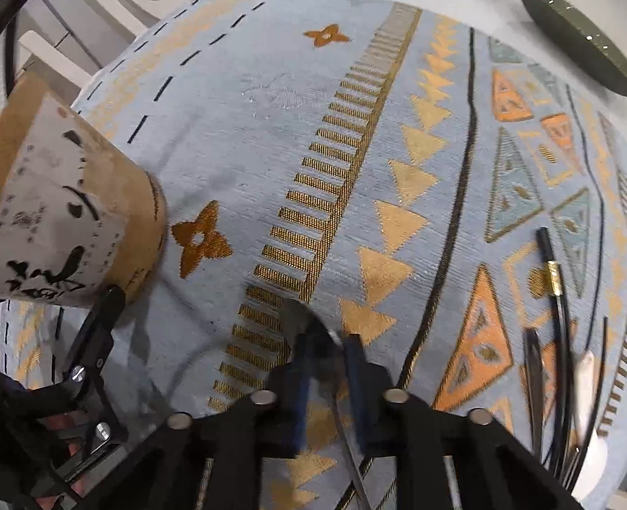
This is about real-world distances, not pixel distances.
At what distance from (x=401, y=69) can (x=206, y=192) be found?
6.55 inches

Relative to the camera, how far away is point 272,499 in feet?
0.358

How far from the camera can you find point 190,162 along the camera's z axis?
159 mm

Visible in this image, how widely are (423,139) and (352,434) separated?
0.168 metres

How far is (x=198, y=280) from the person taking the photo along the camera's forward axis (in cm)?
14.1

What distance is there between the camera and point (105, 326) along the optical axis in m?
0.103

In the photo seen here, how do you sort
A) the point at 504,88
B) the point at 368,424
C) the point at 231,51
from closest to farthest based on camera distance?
the point at 368,424, the point at 504,88, the point at 231,51

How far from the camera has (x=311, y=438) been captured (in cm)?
11.7

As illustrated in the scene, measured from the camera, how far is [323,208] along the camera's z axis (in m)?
0.142

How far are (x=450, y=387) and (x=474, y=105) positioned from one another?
18.8 centimetres

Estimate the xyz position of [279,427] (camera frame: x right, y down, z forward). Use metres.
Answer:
(-0.010, 0.050, 0.068)

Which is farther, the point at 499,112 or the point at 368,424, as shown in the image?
the point at 499,112

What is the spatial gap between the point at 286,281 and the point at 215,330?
0.151 feet

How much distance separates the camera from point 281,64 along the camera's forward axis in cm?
17.6

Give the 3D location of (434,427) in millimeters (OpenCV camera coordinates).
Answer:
(33, 46, 59)

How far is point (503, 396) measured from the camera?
11.0 cm

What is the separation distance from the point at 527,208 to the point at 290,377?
0.538 feet

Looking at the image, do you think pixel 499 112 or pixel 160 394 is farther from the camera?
pixel 499 112

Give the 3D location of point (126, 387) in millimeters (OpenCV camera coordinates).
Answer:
(-121, 82, 130)

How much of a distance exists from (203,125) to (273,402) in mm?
175

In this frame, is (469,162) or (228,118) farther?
(228,118)

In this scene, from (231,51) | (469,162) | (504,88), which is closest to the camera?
(469,162)

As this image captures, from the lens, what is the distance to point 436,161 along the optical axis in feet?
0.465
